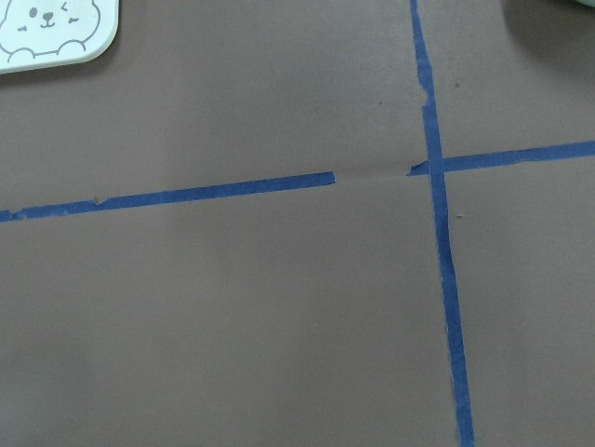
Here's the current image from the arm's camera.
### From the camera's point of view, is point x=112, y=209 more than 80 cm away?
Nope.

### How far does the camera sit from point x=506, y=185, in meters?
0.297 m.

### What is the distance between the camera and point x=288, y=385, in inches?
12.1 in.

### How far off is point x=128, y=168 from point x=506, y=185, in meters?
0.287 m.

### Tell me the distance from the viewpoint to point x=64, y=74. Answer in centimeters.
37.0 cm.

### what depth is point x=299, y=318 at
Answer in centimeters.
31.2 cm.

